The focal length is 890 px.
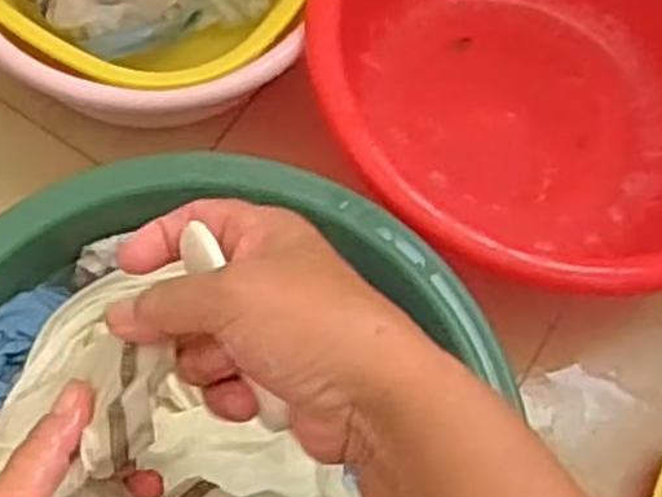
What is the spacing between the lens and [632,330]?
72.8cm

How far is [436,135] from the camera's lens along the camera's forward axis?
2.526 ft

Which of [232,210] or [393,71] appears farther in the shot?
[393,71]

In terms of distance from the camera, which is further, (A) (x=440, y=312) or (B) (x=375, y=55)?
(B) (x=375, y=55)

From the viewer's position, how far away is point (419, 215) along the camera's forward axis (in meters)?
0.60

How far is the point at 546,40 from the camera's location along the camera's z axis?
0.82 meters

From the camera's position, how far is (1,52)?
24.63 inches

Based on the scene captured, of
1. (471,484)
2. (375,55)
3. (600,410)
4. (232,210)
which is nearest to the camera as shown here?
(471,484)

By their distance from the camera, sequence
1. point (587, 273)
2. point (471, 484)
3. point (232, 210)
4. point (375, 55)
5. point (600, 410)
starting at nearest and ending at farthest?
point (471, 484)
point (232, 210)
point (587, 273)
point (600, 410)
point (375, 55)

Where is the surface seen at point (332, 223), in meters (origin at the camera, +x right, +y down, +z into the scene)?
(0.001, -0.016, 0.577)

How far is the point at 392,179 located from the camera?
603mm

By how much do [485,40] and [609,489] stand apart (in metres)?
0.39

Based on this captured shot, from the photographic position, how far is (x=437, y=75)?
787 millimetres

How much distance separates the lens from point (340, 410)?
0.30m

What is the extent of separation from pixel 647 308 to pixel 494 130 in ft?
0.61

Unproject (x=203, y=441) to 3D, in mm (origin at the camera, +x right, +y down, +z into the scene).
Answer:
(-72, 110, 503)

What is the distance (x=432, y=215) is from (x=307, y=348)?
0.32 meters

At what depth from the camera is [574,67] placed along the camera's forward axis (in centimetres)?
81.4

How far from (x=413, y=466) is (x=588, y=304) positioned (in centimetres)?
48.2

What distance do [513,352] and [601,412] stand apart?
75mm

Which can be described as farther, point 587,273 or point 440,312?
point 587,273

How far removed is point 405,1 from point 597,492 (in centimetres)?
43.0

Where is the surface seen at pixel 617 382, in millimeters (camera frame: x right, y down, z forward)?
(215, 101, 717)
